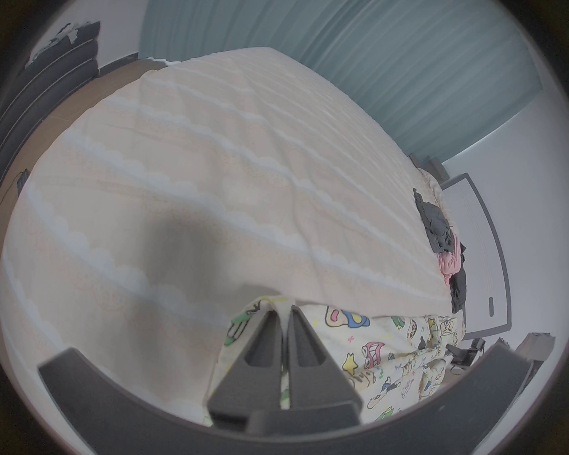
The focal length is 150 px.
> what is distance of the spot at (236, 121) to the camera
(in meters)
0.169
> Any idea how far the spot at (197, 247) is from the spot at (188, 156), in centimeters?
8.8
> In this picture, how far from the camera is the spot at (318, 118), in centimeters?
29.3
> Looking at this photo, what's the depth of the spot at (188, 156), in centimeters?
12.2
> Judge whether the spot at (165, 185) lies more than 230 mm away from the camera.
no
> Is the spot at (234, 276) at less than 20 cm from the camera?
yes
